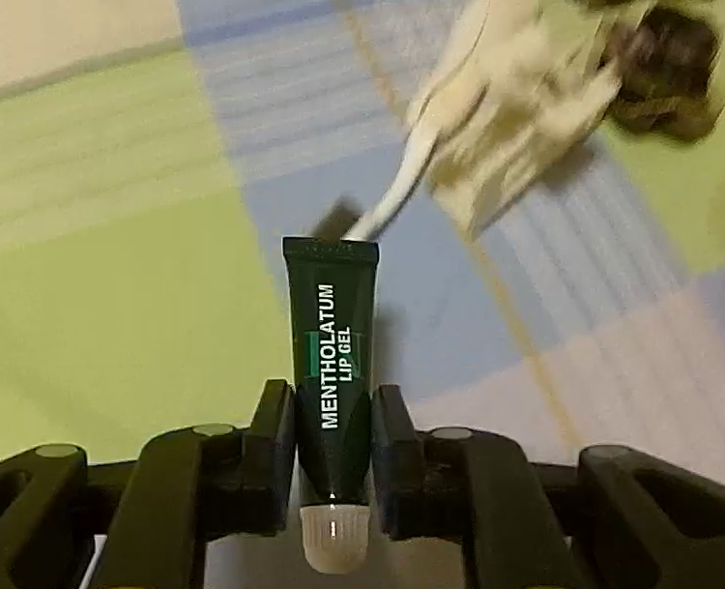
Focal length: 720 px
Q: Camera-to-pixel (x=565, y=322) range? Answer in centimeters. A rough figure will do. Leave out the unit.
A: 25
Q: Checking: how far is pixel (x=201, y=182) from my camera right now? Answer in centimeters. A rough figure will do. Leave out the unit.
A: 26
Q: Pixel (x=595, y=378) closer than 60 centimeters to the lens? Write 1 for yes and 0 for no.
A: 1
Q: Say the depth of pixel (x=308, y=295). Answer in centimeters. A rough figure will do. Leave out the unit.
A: 17
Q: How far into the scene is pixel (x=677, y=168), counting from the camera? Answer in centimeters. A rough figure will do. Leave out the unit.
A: 28
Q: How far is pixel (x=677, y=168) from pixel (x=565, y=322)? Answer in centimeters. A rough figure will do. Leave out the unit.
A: 9
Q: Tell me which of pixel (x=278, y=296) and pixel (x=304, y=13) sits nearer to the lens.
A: pixel (x=278, y=296)
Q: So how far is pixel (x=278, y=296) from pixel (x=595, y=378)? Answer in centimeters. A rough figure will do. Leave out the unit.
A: 11
